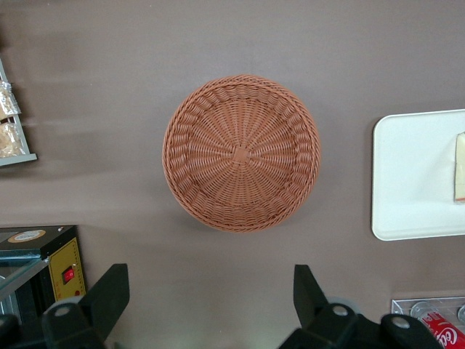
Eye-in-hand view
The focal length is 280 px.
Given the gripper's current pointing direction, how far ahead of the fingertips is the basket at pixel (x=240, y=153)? 412 mm.
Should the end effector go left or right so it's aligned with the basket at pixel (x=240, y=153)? Right.
